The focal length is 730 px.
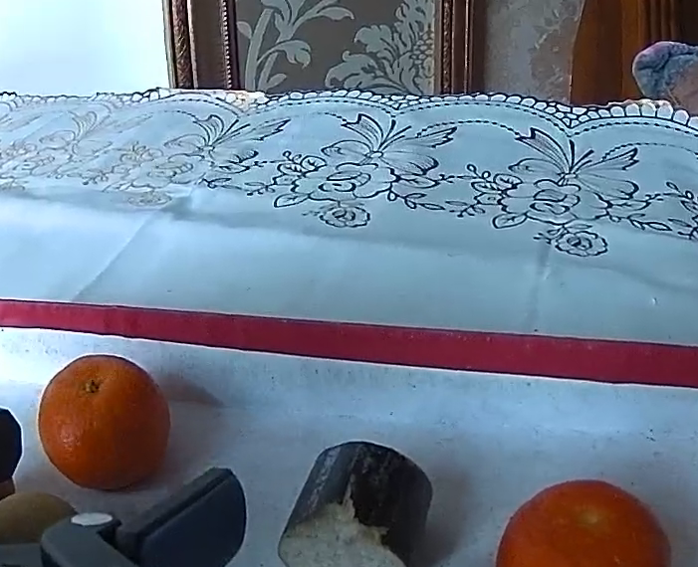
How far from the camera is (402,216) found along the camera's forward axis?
0.382 m

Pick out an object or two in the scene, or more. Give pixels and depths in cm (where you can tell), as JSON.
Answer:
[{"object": "lace tablecloth", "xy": [402, 223]}, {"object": "tray", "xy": [323, 337], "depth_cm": 24.0}]

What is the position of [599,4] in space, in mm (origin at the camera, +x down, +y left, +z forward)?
(-430, -369, 1030)

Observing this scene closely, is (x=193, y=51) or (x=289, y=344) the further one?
(x=193, y=51)

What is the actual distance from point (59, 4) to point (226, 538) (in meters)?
0.819

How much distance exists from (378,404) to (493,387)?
0.038 metres

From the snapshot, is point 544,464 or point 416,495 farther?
point 544,464

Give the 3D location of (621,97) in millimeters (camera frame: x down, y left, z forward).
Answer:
(-285, -405, 1046)

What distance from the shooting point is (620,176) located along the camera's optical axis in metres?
0.420

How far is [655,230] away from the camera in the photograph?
35.5 centimetres

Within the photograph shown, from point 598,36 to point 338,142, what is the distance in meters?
0.747

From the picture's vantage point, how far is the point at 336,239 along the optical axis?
0.362 meters

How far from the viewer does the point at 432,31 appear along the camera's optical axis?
947 mm

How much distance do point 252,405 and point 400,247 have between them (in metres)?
0.131

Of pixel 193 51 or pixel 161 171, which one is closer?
pixel 161 171

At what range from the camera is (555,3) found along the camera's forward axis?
1065mm

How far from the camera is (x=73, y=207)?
414 millimetres

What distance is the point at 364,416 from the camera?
24.1 centimetres
